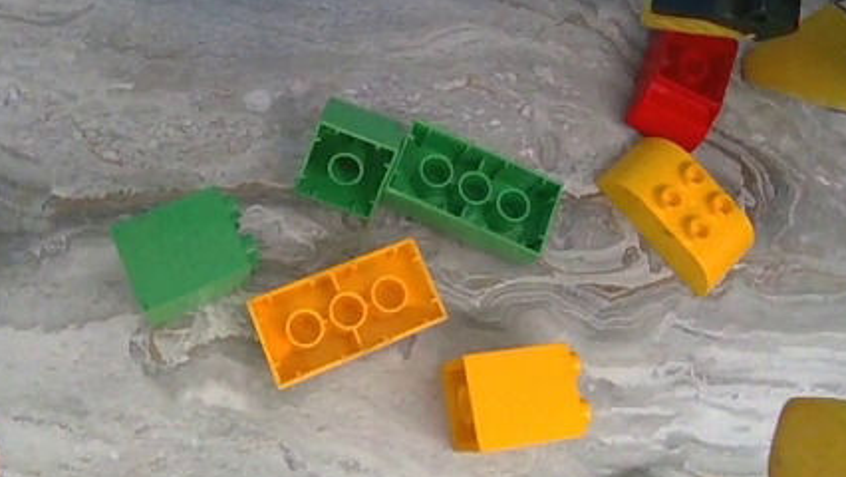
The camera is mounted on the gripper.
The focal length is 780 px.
[request] Were the small green brick at pixel x=187, y=257 exchanged with an item placed at the very middle of the picture, in which direction, left or right, would the item be carried?
[reply] Left
[request] Would you be wrong to say the small green brick at pixel x=187, y=257 is in neither the centre nor the right of the picture?
[reply] No
